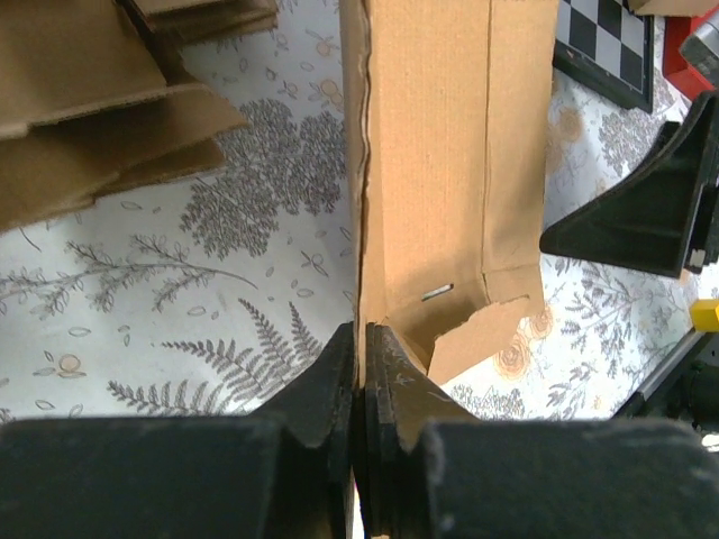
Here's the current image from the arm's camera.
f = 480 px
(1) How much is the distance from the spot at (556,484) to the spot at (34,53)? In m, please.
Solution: They're about 0.238 m apart.
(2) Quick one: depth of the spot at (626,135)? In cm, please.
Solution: Depth: 45.1 cm.
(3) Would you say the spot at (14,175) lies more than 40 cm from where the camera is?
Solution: no
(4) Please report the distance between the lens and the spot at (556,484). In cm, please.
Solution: The camera is 3.0 cm from the spot at (556,484).
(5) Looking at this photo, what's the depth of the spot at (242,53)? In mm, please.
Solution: Maybe 268 mm.
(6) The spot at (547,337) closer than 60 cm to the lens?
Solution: yes
